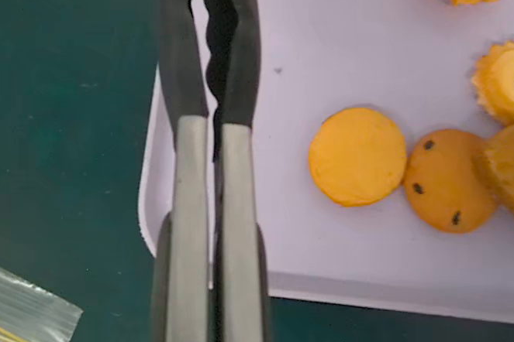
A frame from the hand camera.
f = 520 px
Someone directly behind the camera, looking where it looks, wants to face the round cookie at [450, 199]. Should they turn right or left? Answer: right
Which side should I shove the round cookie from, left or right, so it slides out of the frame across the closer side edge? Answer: left
